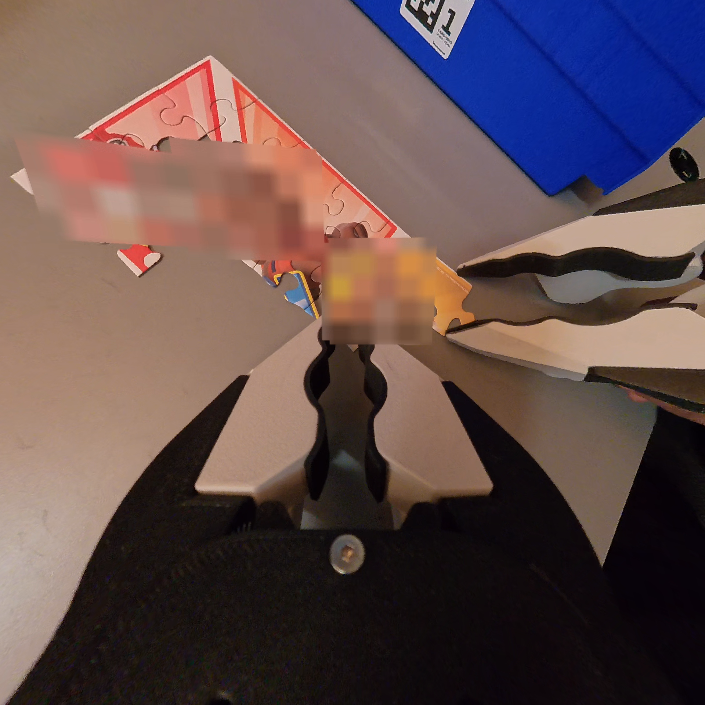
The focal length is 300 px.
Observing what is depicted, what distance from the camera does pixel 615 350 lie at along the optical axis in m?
0.118

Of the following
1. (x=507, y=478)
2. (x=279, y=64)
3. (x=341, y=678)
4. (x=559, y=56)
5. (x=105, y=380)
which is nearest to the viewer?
(x=341, y=678)

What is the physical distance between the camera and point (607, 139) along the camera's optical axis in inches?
6.43

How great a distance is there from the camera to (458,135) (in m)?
0.199

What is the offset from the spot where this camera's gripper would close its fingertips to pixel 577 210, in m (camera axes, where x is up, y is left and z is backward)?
(0.089, -0.163, -0.062)

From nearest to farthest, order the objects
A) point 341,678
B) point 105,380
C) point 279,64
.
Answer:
point 341,678, point 105,380, point 279,64

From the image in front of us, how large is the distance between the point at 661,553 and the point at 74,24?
1.396 feet

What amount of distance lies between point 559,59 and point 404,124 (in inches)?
3.23

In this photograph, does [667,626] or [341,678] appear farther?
[667,626]

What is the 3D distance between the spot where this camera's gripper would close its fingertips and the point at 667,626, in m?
0.228

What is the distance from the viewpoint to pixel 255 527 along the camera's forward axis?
6.1 centimetres

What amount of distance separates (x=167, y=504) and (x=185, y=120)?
18.5cm

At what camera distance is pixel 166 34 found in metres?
0.159

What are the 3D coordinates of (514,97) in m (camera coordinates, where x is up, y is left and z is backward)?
(0.152, -0.097, -0.176)

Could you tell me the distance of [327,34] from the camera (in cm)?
18.6

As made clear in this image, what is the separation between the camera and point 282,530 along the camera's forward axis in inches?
2.10

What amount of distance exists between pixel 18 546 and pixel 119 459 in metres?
0.041

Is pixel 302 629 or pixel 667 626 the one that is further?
pixel 667 626

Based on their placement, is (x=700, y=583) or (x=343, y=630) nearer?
(x=343, y=630)

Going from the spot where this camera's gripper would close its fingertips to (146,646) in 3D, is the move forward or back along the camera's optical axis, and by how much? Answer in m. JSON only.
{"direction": "back", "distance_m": 0.112}

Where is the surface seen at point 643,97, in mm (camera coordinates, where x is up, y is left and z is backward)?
(123, -140, -142)

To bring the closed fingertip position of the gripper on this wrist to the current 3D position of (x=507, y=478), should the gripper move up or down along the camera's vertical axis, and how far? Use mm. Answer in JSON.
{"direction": "down", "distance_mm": 43}

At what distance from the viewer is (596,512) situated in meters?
0.174

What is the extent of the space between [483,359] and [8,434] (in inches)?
8.64

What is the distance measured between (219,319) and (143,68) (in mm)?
139

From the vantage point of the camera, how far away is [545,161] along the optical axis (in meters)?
0.192

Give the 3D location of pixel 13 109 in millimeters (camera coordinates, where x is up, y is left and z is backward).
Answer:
(110, 154, -134)
